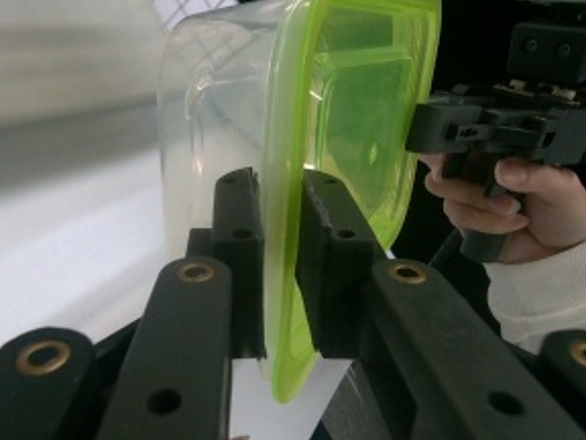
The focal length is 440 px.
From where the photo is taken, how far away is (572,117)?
0.24 metres

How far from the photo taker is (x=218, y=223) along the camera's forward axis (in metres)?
0.09

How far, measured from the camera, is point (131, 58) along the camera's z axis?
0.36 m

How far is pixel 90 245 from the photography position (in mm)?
274

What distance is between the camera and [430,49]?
8.60 inches

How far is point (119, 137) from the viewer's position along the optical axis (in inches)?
12.96

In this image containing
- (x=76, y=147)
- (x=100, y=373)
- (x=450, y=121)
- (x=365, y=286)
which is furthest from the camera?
(x=76, y=147)

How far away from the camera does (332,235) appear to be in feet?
0.28

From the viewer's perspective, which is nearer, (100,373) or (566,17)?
(100,373)

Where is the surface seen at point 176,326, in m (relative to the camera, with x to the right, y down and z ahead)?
(-0.017, 0.015, 0.062)

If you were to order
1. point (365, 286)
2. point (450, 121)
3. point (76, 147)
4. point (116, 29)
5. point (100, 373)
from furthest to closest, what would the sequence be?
point (116, 29)
point (76, 147)
point (450, 121)
point (365, 286)
point (100, 373)

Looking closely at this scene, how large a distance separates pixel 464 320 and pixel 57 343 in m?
0.06

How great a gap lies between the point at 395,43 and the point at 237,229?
151mm

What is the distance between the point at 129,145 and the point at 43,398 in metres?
0.31

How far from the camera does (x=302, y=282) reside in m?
0.10

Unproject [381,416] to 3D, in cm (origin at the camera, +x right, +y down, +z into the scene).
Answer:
(1.5, 3.3, 7.7)

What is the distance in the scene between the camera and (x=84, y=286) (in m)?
0.26

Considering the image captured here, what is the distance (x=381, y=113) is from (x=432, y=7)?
0.162 feet

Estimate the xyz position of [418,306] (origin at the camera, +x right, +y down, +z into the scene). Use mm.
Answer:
(19, 14, 71)

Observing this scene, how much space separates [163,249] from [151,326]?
0.880ft

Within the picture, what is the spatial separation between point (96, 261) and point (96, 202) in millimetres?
43

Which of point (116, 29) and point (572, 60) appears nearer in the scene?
point (572, 60)

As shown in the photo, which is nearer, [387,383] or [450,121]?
[387,383]
